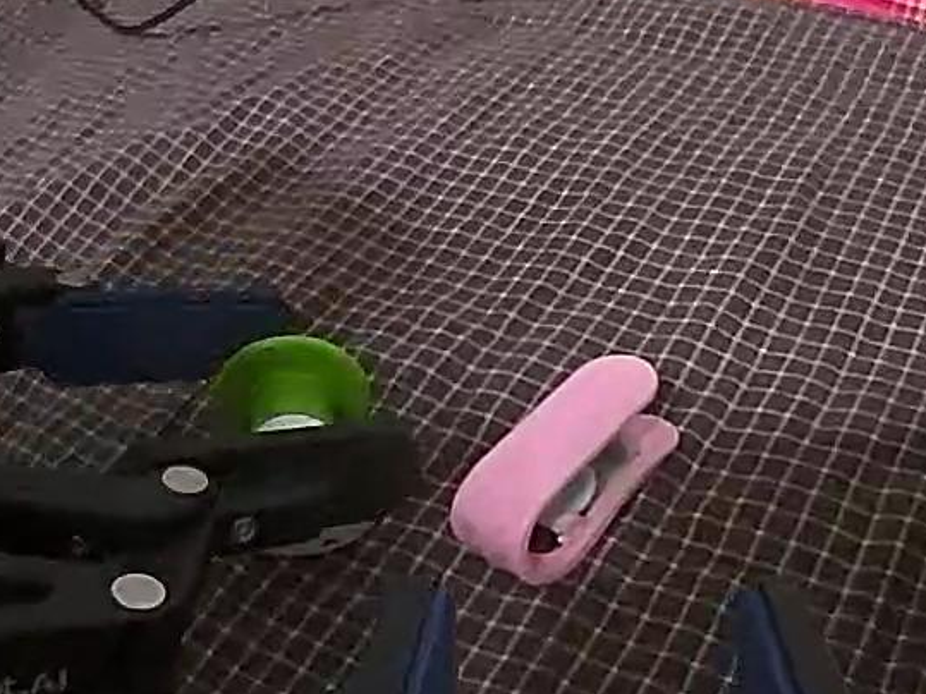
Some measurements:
Operator: Which vertical rule-of-thirds line is the spool nearer to: left or right?
A. right
B. left
Robot: B. left
Operator: After releasing the spool, which way in the camera image should the wrist move to get to the stapler, left or right?
A. right
B. left
Robot: A. right
